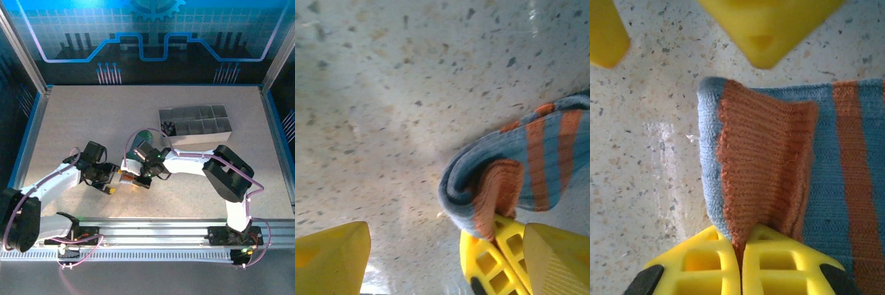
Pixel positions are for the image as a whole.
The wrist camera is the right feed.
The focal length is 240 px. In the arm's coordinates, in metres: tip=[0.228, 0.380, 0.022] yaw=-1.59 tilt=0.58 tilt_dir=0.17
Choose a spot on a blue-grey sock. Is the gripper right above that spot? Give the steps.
Blue-grey sock: pixel (835, 173)
Going straight down, the gripper lands at: (744, 232)
Offset right in the image ≈ 0.038 m
Offset up in the image ≈ 0.026 m
Image right, in the arm's axes = (cos(yaw), sin(yaw)) = (cos(-1.59), sin(-1.59)) = (-0.019, -1.000)
Image up, in the arm's axes = (-sin(yaw), cos(yaw)) = (1.000, -0.019)
Move = offset right * image right + offset up * image up = 0.038 * (-0.019, -1.000) + 0.026 * (1.000, -0.019) = (0.025, -0.038) m
Target = tip + move = (0.228, 0.380) + (0.025, -0.038) = (0.253, 0.342) m
Distance to move = sqrt(0.025^2 + (-0.038)^2) = 0.045 m
Lined up (within 0.02 m)? 0.045 >= 0.02, so no
